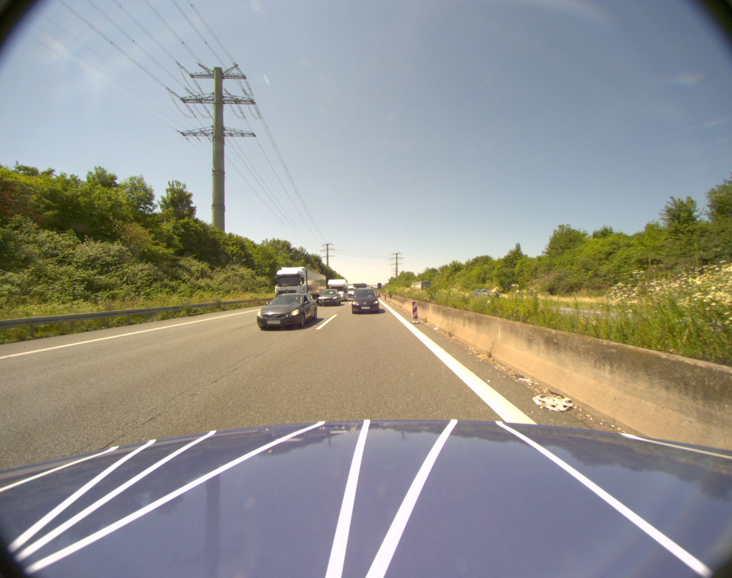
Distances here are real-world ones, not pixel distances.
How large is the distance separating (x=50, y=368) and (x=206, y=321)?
9.03m

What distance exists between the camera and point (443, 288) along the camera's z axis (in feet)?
43.2

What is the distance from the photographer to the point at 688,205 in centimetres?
2492

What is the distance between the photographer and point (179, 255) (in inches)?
1279

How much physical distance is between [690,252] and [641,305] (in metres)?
29.3

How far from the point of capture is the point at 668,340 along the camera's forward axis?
2.89 m

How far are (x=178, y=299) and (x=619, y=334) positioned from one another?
81.7ft

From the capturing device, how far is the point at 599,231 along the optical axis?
40808mm

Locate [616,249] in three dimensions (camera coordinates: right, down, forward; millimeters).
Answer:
(27606, -4639, 28436)

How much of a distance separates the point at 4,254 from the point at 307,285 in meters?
18.9

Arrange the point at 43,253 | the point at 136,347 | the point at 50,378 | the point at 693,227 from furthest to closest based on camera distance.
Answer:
the point at 693,227 → the point at 43,253 → the point at 136,347 → the point at 50,378

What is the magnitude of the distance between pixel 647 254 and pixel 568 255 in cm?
1158

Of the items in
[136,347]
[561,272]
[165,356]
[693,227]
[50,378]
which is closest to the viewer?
[50,378]

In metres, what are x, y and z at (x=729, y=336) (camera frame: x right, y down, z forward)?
(2.92, 0.36, 2.08)

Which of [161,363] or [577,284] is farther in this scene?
[577,284]

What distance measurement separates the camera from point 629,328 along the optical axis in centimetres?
369

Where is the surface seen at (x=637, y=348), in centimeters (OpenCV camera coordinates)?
(327, 69, 311)

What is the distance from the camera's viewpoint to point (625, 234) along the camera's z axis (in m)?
33.0

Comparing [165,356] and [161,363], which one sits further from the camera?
[165,356]

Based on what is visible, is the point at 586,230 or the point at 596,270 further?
the point at 586,230

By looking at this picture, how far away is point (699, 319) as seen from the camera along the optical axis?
8.05 ft

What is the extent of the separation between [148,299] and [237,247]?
2736 centimetres

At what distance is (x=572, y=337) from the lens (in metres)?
4.06
